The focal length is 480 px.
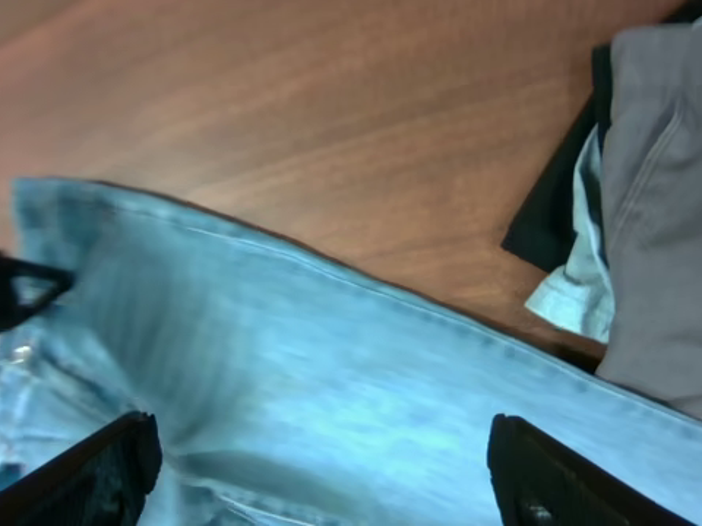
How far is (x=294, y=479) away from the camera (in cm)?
39.6

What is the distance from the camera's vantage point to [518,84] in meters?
0.352

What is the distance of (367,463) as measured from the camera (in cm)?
38.0

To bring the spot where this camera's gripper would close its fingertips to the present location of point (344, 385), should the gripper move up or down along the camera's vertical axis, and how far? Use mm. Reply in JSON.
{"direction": "down", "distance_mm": 64}

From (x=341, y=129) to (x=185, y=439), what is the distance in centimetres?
30.7

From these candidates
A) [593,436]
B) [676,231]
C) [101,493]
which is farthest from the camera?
[593,436]

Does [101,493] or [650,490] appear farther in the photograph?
[650,490]

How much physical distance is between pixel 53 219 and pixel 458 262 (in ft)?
1.302

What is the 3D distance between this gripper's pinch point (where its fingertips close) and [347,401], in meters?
0.300

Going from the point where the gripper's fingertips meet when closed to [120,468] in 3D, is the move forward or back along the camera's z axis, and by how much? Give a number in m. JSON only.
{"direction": "back", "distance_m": 0.018}

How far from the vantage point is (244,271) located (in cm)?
41.0

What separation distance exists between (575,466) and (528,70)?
341 millimetres

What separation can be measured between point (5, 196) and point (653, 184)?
589 millimetres

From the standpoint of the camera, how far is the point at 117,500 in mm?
78

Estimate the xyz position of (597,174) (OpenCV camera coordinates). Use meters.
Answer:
(0.162, -0.059, 0.322)

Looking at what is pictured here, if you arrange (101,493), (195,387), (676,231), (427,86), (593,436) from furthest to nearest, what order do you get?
1. (195,387)
2. (427,86)
3. (593,436)
4. (676,231)
5. (101,493)

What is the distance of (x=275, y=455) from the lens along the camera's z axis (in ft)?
1.315

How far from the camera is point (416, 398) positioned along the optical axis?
37.0cm

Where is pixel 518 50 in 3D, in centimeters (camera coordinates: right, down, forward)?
(12.2, -15.6, 35.2)

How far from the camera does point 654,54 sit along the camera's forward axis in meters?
0.302

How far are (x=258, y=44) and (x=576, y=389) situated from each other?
0.371 meters

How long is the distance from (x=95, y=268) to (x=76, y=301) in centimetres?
4.0

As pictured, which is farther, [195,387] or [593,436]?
[195,387]

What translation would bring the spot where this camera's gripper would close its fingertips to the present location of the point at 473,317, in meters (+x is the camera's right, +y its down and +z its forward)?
(0.096, 0.006, 0.265)

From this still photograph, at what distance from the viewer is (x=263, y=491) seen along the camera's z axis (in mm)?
404

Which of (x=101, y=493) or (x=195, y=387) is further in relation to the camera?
(x=195, y=387)

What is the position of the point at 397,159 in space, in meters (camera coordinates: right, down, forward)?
(0.036, -0.081, 0.375)
